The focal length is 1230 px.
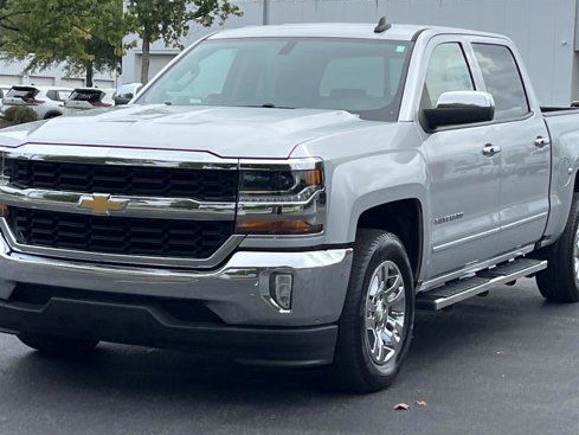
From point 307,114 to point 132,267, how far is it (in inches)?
55.7

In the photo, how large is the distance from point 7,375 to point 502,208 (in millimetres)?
3243

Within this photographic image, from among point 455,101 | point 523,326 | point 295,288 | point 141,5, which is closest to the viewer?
point 295,288

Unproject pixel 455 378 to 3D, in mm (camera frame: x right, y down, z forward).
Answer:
(908, 881, 6742)

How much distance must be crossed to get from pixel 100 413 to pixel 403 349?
1656 mm

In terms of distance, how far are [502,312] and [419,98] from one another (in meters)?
2.60

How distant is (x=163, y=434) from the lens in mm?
5455

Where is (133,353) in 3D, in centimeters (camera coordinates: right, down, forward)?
(-91, 79, 716)

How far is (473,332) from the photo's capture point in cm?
818

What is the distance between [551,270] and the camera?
363 inches

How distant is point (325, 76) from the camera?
7.21m

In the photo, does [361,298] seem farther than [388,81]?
No

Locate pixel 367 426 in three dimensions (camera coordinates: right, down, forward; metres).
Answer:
(0.36, 0.96, 5.68)

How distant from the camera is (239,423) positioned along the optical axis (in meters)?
5.67

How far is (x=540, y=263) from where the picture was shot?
8580mm

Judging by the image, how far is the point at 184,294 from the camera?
560 cm

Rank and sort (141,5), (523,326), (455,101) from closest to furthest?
(455,101)
(523,326)
(141,5)

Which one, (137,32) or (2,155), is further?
(137,32)

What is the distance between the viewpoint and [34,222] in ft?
19.7

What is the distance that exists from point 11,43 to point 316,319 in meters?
40.7

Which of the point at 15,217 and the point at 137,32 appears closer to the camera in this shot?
the point at 15,217

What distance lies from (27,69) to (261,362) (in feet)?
234

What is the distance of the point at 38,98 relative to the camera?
47389 millimetres
